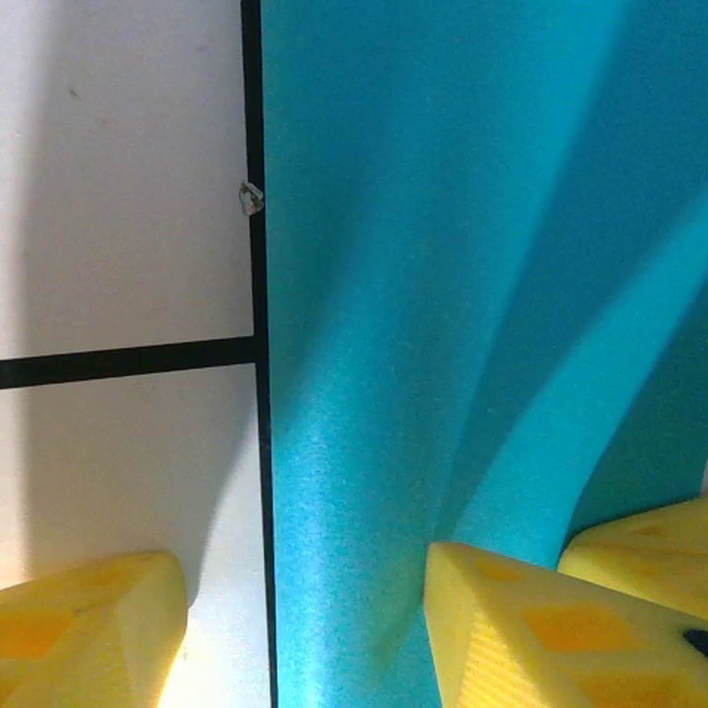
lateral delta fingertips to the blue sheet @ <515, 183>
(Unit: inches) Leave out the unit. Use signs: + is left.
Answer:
-1.3
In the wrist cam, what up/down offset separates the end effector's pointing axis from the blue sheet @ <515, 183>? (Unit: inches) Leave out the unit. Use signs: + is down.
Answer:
-2.2
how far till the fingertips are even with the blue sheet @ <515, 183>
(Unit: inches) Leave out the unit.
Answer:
0.8
